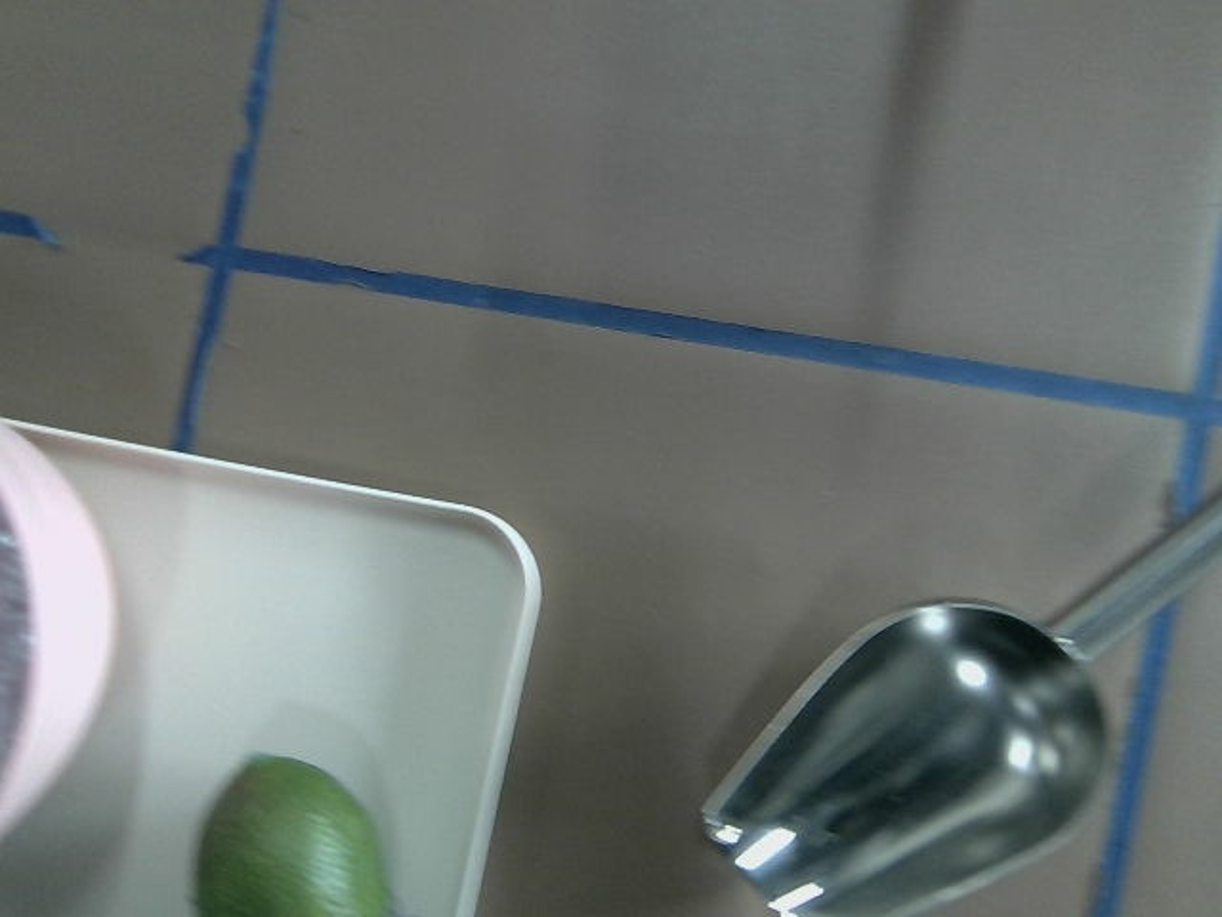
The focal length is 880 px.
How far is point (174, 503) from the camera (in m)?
0.371
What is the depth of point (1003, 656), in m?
0.306
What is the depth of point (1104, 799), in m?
0.340
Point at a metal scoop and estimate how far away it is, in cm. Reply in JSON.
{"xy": [940, 753], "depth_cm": 31.4}
